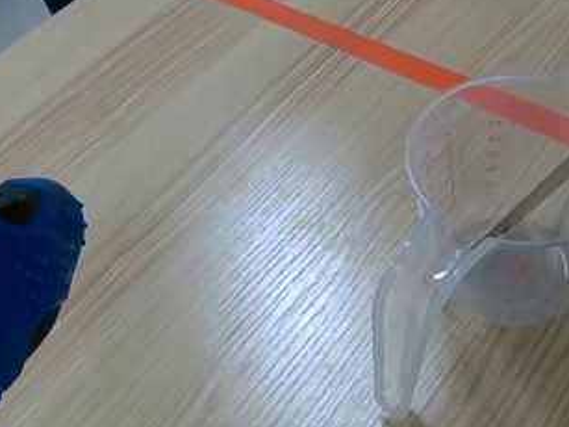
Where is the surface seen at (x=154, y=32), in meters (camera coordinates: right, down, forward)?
(-0.093, -0.130, 0.521)

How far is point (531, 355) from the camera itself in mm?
329

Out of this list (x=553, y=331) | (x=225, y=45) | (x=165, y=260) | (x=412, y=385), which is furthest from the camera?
(x=225, y=45)

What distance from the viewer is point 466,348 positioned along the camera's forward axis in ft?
1.103

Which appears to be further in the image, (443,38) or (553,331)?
(443,38)

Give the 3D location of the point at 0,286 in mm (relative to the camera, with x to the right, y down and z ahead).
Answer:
(-36, 9, 95)

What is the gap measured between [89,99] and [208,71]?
81mm

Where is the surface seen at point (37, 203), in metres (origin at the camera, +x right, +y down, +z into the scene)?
(-0.034, -0.002, 0.102)

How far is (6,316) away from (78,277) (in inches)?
12.15

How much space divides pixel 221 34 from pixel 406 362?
0.293m

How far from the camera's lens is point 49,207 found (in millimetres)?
103

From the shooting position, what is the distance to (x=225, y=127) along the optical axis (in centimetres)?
45.1

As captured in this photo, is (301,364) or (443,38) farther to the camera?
(443,38)

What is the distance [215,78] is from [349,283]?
0.185 metres

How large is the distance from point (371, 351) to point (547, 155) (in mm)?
133

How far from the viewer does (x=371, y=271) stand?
370mm

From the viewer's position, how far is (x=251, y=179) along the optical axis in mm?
421

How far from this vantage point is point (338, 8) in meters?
0.507

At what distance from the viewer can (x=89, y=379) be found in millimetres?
358

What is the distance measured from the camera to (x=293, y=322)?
0.359 metres

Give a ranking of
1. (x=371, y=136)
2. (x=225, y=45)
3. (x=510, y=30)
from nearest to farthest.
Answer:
(x=371, y=136) → (x=510, y=30) → (x=225, y=45)

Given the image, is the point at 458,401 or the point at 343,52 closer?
the point at 458,401

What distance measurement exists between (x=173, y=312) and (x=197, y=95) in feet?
0.527
